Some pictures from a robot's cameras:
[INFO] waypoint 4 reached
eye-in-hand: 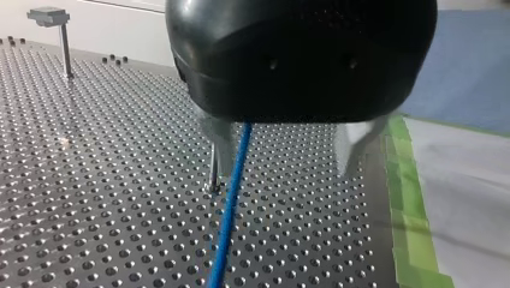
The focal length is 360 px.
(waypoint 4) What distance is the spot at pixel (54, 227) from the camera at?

The depth is 13.1 in.

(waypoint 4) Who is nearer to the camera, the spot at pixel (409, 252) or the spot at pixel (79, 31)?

Pretty sure it's the spot at pixel (409, 252).

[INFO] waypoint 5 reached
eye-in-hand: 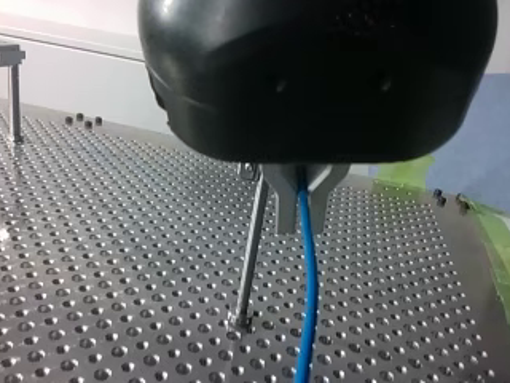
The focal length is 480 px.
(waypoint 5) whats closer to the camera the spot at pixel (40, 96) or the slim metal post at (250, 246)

The slim metal post at (250, 246) sits closer.

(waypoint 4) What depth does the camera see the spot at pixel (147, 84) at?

Roughly 26.6 in from the viewpoint.

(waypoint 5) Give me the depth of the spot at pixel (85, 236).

About 16.1 in from the camera.

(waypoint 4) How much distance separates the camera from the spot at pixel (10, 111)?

It's about 20.0 in away.

